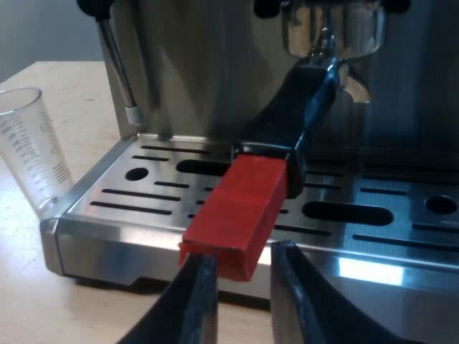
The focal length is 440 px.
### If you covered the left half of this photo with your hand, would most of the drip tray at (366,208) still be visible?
yes

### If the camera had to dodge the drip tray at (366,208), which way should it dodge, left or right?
left

